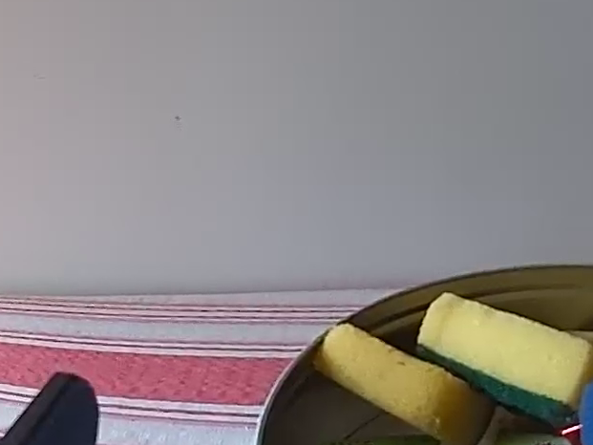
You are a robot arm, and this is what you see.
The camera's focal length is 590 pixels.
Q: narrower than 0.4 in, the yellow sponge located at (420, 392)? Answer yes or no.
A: no
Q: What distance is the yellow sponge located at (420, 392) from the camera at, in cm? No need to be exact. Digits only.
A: 19
